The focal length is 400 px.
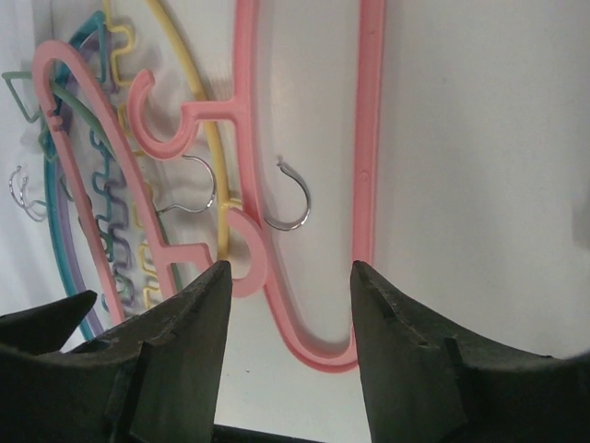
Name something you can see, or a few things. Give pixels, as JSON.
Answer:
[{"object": "wire hook", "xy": [307, 199]}]

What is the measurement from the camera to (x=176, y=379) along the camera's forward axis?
79 millimetres

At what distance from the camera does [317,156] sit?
0.962 ft

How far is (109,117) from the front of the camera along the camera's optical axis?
0.349 meters

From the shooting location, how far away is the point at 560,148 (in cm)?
21.8

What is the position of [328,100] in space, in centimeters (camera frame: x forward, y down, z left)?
(27.8, -8.5, -2.3)

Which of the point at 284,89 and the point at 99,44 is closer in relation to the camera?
the point at 284,89

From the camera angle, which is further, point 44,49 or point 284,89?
point 44,49

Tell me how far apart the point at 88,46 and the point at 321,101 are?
0.822 feet

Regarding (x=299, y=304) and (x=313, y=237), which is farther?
(x=299, y=304)

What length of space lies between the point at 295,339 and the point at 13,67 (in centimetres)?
45.2

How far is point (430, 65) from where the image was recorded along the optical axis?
0.787 ft

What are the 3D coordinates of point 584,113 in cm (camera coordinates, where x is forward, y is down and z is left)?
(20.8, -5.8, -15.3)

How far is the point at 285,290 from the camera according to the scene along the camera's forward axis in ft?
1.103

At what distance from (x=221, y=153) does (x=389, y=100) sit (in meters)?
0.146

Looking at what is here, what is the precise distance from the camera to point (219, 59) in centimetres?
31.5

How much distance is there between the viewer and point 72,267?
49.6 centimetres

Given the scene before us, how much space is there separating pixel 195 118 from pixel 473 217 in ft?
0.724
